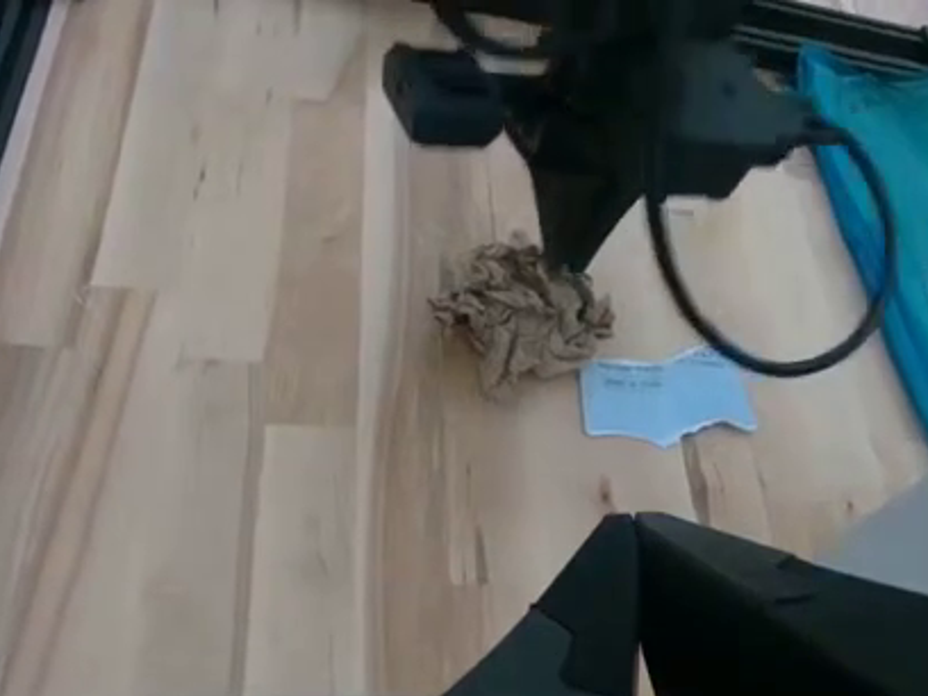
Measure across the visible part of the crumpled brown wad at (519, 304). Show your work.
Real size: about 9.1 cm
Edges: (480, 245), (565, 372)
Size in pixels = sqrt((565 - 480)^2 + (372 - 245)^2) = 153 px
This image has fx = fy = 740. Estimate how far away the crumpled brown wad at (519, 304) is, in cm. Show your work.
Depth = focal length * real size / size in pixels = 740 * 9.1 / 153 = 44.0 cm
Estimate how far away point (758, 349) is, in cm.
47.0
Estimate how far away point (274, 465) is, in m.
0.350
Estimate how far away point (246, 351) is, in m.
0.372
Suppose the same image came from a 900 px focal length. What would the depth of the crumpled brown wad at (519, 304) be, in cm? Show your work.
Depth = focal length * real size / size in pixels = 900 * 9.1 / 153 = 53.5 cm
